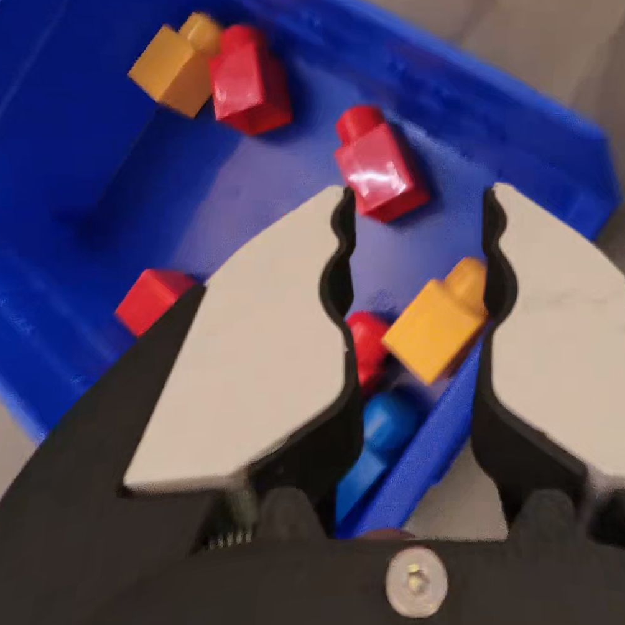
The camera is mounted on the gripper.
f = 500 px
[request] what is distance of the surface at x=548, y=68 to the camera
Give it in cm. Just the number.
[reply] 22.7
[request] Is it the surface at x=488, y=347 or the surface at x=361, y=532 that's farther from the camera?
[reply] surface at x=361, y=532
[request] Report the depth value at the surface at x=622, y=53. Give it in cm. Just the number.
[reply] 20.9
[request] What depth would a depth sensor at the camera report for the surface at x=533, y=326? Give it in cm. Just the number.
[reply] 7.9
